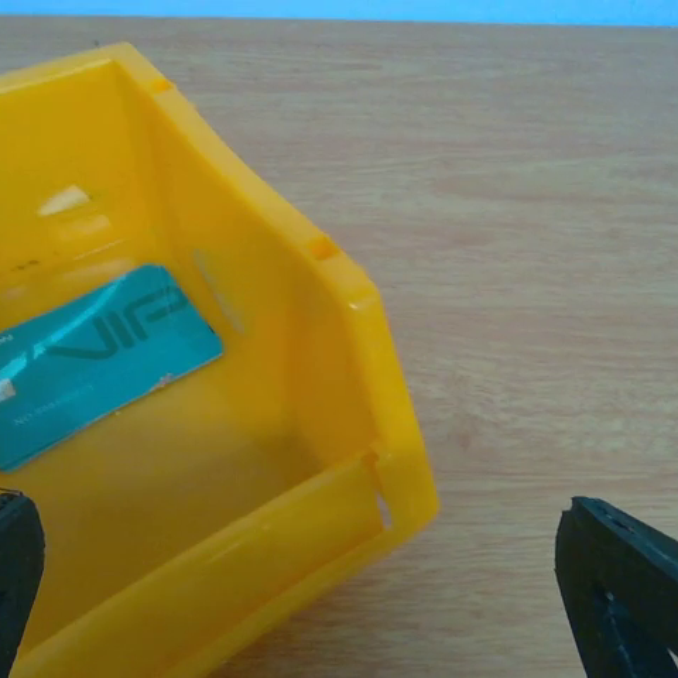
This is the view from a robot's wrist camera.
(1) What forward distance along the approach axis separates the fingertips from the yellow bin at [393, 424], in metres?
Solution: 0.039 metres
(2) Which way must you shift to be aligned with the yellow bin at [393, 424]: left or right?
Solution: Right
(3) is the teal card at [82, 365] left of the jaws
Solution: Yep
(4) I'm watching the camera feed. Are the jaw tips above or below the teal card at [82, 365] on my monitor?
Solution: Below
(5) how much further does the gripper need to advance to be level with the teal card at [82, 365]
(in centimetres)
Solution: 10.2 centimetres
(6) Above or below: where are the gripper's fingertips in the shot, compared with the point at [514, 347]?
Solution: Below
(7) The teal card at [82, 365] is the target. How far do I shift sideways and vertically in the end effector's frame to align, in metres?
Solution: Left by 0.079 metres, down by 0.024 metres
